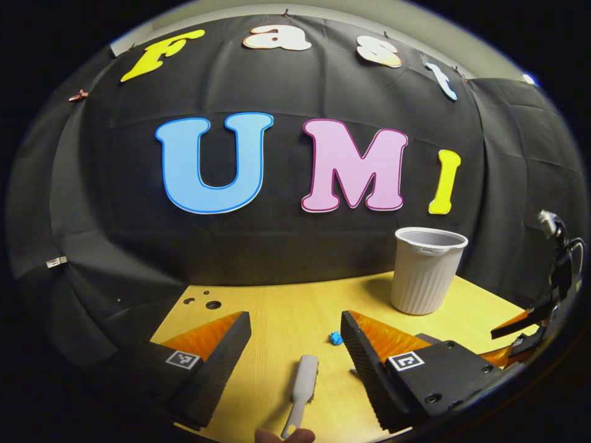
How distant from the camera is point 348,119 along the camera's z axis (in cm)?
54.2

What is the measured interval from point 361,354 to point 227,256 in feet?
1.943

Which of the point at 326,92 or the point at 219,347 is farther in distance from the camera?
the point at 326,92

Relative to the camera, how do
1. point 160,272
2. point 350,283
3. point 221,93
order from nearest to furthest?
point 221,93
point 160,272
point 350,283

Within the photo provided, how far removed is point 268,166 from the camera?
55.0 centimetres

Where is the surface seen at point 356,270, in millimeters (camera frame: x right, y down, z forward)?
(237, 215, 715)

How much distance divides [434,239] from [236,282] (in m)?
0.720

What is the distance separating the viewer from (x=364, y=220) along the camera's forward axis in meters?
0.653

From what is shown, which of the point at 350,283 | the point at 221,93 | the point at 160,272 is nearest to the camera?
the point at 221,93

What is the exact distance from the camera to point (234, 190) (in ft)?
1.771

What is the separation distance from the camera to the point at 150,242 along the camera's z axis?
21.05 inches

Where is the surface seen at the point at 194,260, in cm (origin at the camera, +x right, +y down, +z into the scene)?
(-34.7, 15.0, 59.8)

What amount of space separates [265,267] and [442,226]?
800 mm

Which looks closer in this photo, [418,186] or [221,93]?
[221,93]

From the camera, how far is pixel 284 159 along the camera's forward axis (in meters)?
0.552

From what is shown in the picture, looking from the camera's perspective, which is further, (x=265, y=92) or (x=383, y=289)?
(x=383, y=289)

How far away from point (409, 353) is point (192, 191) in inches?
23.72

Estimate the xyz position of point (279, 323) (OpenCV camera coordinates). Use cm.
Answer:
(-4.7, 33.9, 50.2)

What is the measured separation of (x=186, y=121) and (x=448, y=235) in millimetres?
920

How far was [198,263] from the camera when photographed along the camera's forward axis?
1.984ft

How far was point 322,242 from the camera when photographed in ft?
2.144

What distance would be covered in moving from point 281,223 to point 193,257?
0.328m

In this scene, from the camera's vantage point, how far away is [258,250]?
62.6 cm
